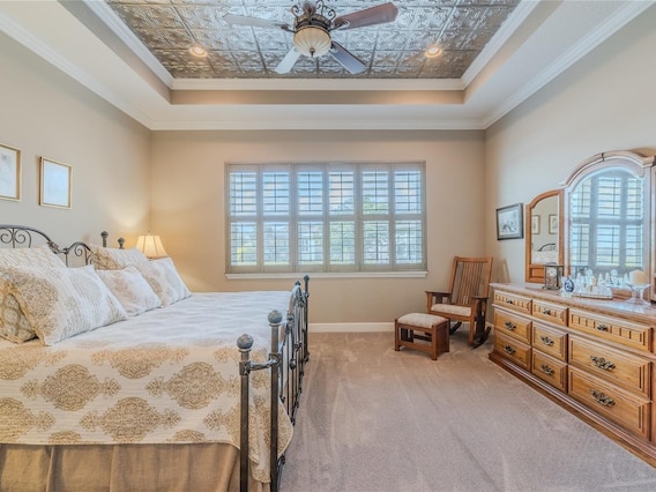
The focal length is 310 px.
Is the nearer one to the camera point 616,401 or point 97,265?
point 616,401

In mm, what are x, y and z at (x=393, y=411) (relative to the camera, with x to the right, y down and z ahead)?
(497, 1258, 2367)

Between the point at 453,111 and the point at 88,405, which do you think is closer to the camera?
the point at 88,405

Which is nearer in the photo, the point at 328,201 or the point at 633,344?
the point at 633,344

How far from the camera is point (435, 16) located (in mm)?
2865

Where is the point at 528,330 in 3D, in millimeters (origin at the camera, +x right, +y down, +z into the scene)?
(1807, 766, 2788)

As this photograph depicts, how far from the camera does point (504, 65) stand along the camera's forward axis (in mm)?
3161

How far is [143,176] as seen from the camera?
4.33 meters

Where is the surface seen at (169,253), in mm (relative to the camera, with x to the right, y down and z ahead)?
(-2263, 110, 4517)

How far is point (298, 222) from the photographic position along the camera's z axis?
4.58 m

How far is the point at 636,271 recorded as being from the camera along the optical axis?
2.17 m

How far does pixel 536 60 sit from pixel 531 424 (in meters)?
3.25

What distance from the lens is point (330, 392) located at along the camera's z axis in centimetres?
268

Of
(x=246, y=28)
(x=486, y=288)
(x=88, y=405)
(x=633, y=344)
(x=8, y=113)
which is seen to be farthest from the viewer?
(x=486, y=288)

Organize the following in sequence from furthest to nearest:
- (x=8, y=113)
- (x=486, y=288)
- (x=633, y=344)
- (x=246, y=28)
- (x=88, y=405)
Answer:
(x=486, y=288) → (x=246, y=28) → (x=8, y=113) → (x=633, y=344) → (x=88, y=405)

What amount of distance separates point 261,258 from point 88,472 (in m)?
3.21

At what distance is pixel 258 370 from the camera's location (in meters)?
1.45

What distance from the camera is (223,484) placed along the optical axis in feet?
4.75

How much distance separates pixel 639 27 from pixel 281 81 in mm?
3371

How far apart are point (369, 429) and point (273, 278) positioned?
8.97 ft

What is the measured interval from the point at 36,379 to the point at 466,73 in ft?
15.5

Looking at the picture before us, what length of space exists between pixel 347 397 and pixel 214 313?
128 centimetres

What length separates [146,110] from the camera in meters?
4.12
